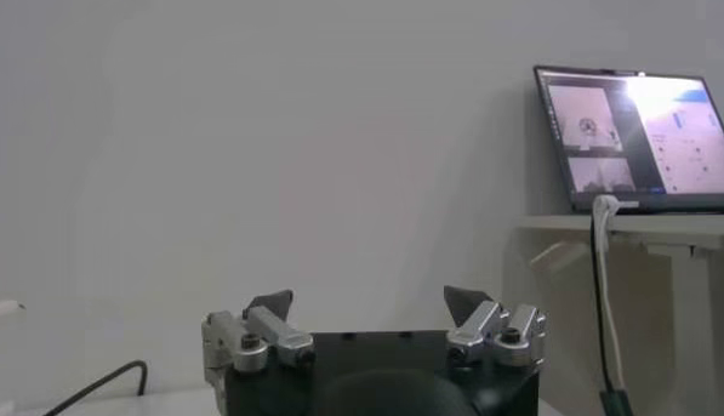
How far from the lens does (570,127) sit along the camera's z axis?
2.058ft

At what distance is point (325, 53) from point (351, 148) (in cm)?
14.8

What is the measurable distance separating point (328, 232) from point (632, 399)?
579 mm

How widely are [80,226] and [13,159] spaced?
114 millimetres

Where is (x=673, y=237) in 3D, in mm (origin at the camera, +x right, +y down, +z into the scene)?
(365, 34, 465)

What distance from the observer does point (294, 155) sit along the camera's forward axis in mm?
591

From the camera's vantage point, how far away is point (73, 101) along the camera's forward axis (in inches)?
20.44

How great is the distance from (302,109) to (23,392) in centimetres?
52.3

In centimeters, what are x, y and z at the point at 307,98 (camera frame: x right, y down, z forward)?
(-8.2, -16.3, 59.8)

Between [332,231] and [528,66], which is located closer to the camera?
[332,231]

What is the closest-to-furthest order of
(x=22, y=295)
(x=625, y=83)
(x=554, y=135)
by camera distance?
(x=22, y=295)
(x=554, y=135)
(x=625, y=83)

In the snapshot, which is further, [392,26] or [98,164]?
[392,26]

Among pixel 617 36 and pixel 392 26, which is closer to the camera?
pixel 392 26

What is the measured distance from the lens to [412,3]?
645 mm

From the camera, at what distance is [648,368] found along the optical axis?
0.65m

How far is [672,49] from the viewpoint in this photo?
0.78m

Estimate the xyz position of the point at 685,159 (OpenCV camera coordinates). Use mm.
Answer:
(533, -80, 656)

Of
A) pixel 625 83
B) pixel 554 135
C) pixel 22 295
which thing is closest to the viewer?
pixel 22 295

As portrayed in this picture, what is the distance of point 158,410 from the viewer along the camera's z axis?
19.08 inches

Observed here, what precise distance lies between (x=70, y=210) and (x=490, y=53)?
674 millimetres

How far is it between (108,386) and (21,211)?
0.25 m

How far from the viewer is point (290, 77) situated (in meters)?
0.59

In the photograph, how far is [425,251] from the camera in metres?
0.64
